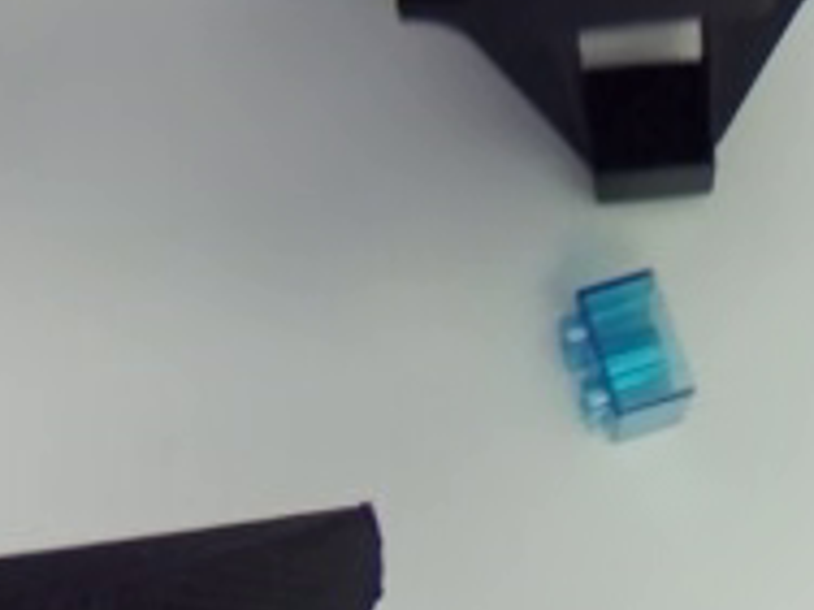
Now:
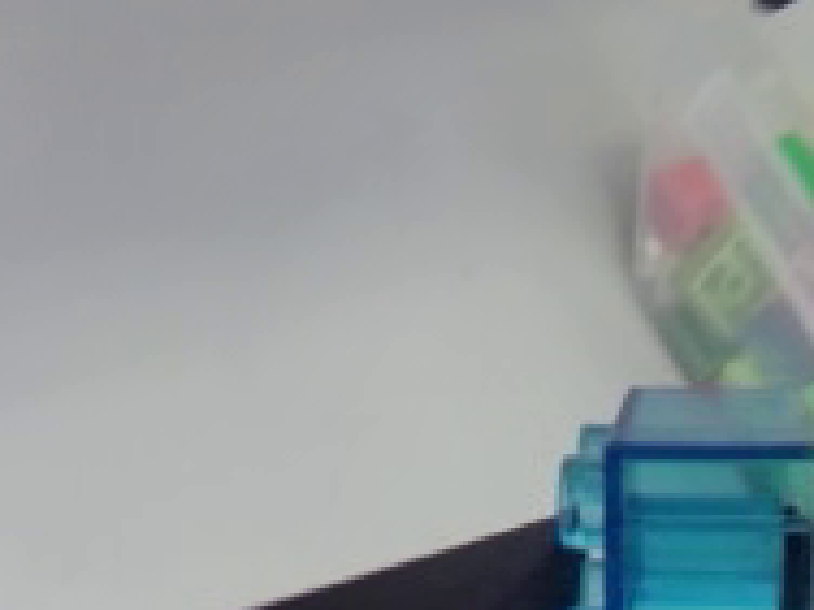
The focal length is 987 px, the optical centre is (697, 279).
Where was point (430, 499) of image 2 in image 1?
out of view
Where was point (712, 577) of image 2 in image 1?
moved
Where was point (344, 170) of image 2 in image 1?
out of view
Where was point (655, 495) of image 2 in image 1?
moved
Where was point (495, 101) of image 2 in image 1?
out of view
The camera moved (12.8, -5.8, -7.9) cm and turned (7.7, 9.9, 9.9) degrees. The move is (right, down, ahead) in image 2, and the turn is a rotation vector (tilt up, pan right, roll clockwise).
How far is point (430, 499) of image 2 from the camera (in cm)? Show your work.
Same point in image 1: out of view, so can't triangulate
Estimated depth ≈ 36.4 cm
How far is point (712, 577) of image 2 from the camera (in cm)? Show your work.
Same point in image 1: it moved, so can't triangulate
Estimated depth ≈ 9.5 cm
